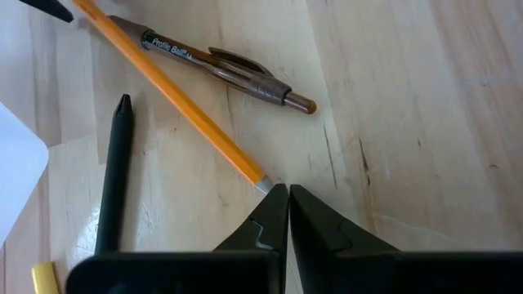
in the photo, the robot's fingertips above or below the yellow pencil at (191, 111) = below
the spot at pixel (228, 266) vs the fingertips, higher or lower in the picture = lower
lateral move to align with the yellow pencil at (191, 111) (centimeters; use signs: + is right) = -4.4
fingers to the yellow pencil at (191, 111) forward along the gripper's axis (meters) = 0.024
